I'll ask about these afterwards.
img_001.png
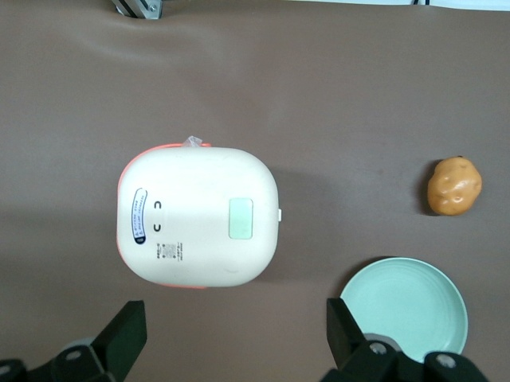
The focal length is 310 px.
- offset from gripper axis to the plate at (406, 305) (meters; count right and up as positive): 0.246, -0.172
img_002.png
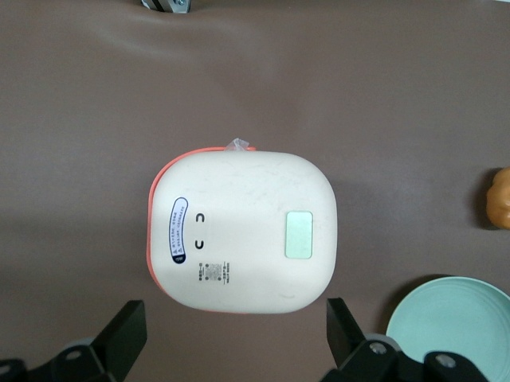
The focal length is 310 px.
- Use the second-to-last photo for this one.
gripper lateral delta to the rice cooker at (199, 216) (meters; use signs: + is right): -0.056
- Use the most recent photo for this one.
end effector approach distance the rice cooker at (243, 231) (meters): 0.138
